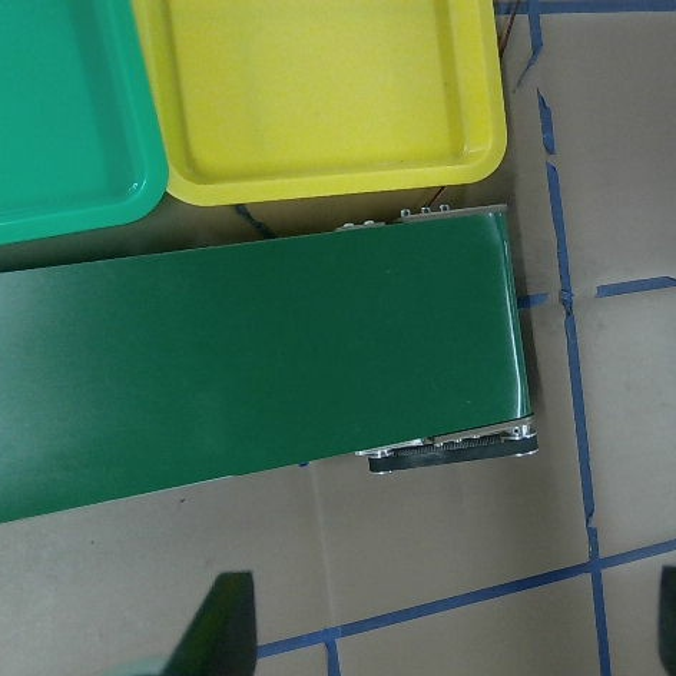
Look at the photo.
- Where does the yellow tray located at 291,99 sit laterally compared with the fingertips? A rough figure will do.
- Left 97 mm
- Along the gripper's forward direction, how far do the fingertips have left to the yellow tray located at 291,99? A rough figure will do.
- 356 mm
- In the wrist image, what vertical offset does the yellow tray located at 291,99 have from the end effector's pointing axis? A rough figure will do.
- Up 209 mm
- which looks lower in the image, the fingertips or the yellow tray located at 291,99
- The fingertips
